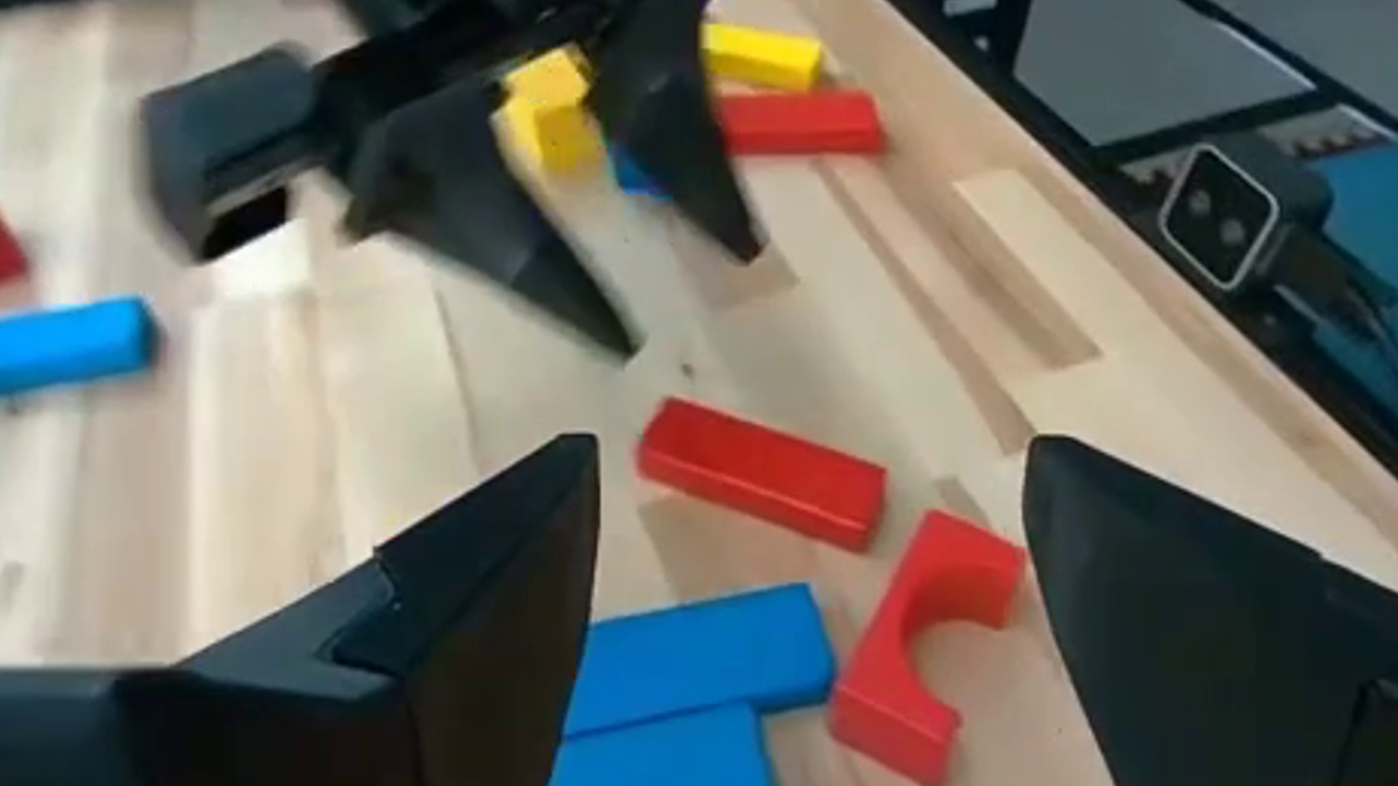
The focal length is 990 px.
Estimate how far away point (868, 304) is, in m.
0.374
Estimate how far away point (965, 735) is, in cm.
25.6
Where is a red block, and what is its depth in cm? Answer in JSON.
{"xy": [753, 468], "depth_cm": 30.0}
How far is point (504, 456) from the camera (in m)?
0.323
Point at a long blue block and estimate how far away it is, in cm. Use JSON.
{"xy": [16, 353], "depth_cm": 33.3}
